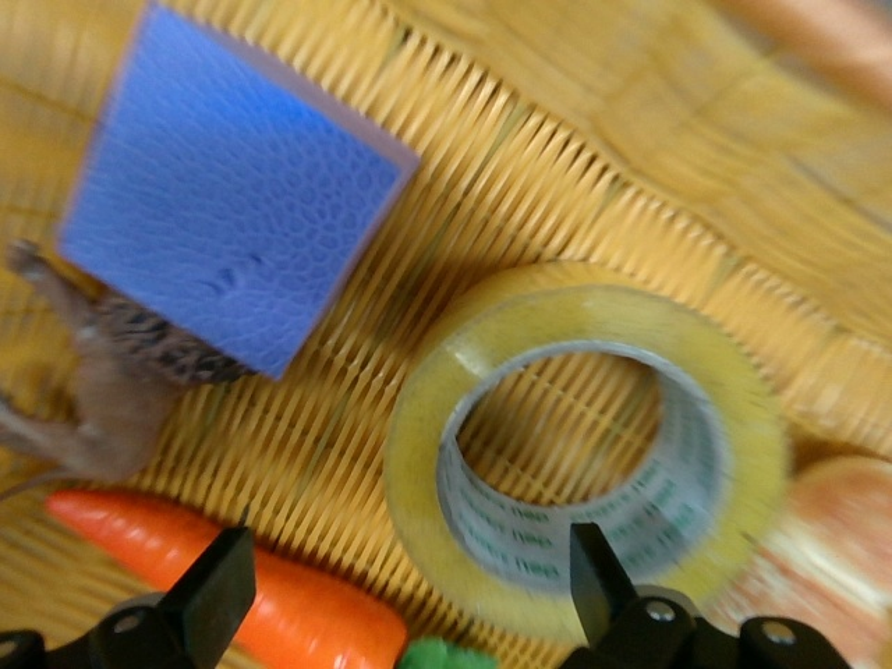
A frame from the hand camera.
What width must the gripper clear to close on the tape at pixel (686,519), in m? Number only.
0.107
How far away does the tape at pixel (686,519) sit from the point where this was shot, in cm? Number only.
16.0
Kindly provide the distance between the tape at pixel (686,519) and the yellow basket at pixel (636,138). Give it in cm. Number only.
11.1
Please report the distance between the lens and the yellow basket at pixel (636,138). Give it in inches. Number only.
5.8
